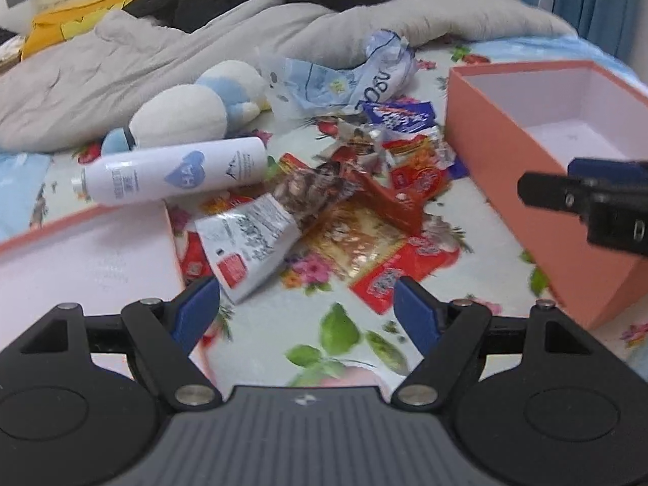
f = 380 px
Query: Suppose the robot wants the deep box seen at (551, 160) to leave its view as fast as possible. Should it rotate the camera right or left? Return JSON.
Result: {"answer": "left"}
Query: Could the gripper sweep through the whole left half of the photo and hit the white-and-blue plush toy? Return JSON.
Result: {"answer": "yes"}
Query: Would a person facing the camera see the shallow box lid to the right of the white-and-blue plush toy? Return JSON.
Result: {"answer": "yes"}
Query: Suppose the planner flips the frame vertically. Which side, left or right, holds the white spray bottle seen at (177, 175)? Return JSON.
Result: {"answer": "left"}
